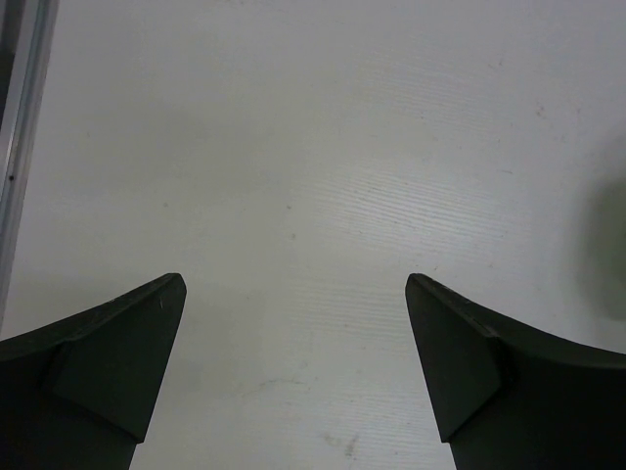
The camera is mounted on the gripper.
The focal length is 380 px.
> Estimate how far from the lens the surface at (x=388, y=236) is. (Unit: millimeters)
~329 mm
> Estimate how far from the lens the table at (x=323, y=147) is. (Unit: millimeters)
~321 mm
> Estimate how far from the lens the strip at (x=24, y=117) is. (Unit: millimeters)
~311 mm
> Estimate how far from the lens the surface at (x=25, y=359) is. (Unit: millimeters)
~69 mm
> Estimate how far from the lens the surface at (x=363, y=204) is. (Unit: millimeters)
~326 mm
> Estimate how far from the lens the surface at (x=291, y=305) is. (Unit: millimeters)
~315 mm
